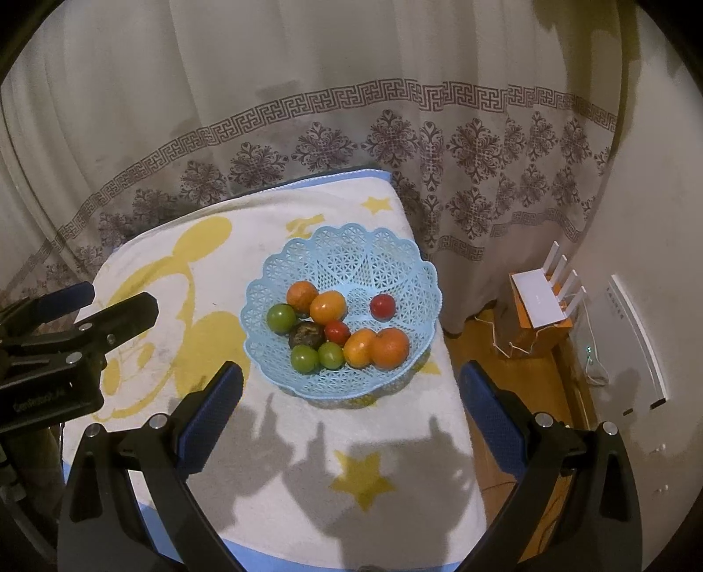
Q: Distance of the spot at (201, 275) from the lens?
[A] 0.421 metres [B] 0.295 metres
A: A
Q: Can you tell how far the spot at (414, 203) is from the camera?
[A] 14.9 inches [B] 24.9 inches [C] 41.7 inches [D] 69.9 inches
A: B
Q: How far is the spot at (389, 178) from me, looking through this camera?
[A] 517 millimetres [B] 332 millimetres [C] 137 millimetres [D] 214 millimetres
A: A
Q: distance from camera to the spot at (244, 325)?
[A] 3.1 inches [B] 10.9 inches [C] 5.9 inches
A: B
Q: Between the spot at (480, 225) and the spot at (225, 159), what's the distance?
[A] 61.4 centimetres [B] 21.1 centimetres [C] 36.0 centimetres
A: A
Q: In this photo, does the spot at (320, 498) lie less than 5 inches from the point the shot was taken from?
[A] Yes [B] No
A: B
